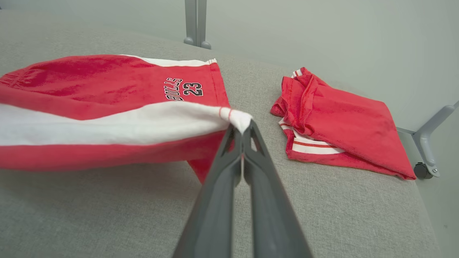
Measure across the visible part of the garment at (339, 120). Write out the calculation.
Physical size ~ 22.1 cm
Edges: (271, 109), (396, 130)
Size in pixels = sqrt((396 - 271)**2 + (130 - 109)**2) = 127 px
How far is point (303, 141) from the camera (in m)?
0.277
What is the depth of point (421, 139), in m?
0.796
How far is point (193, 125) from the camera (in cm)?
11.0
